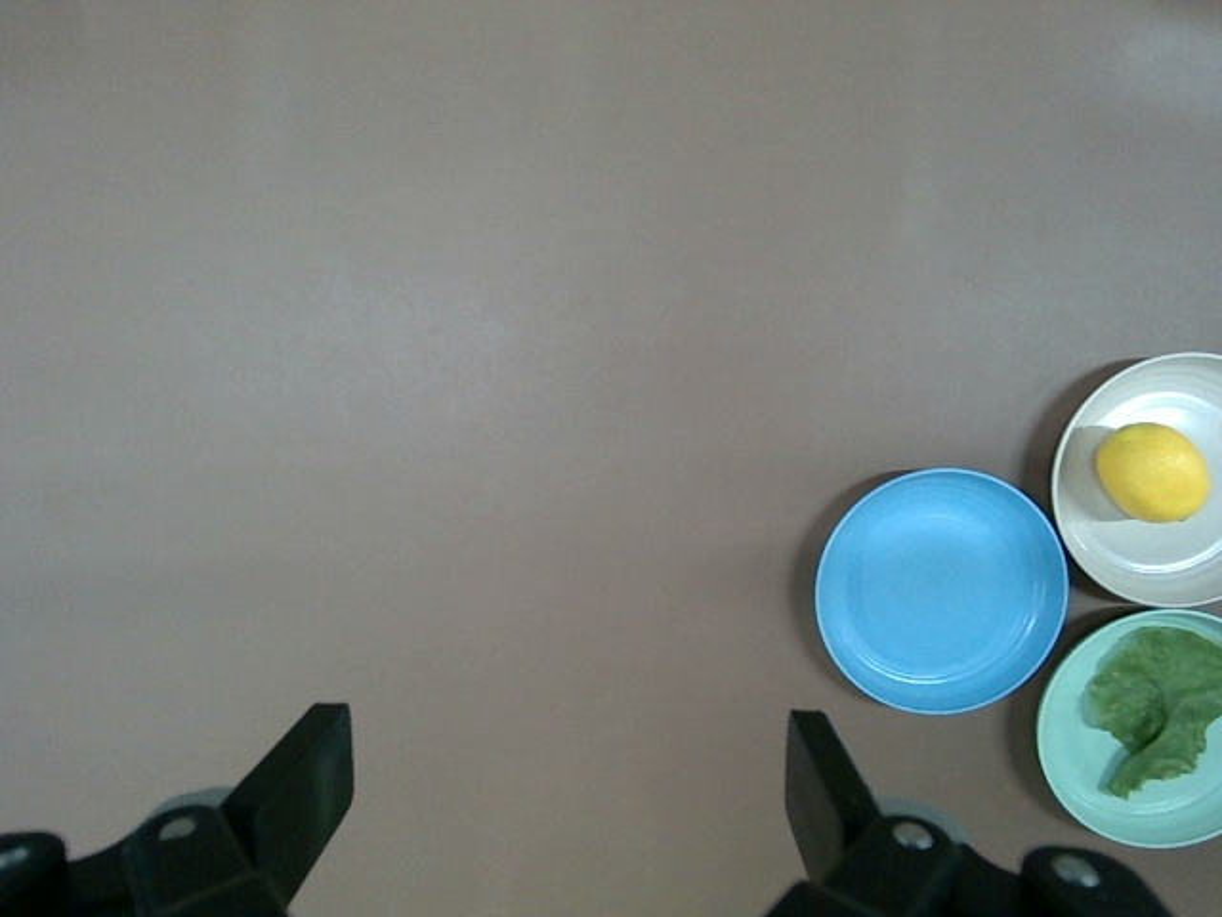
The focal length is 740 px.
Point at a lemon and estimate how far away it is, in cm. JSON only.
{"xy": [1150, 474], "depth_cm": 52.0}
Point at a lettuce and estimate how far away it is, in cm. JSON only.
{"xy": [1154, 703], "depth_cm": 58.3}
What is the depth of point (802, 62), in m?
0.569
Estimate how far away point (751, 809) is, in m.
0.618
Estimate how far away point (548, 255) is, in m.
0.588
